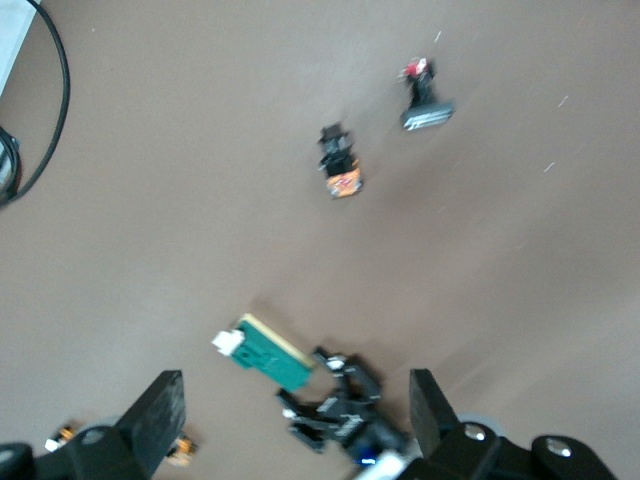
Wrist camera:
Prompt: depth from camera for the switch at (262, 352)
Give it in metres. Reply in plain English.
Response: From the viewpoint of this photo, the switch at (262, 352) is 0.496 metres away.

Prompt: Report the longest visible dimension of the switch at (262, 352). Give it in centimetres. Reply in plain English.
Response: A ruler laid along the switch at (262, 352) would read about 12.6 centimetres.

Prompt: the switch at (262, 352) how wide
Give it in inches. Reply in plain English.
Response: A grasp on the switch at (262, 352) requires a jaw opening of about 2.1 inches.

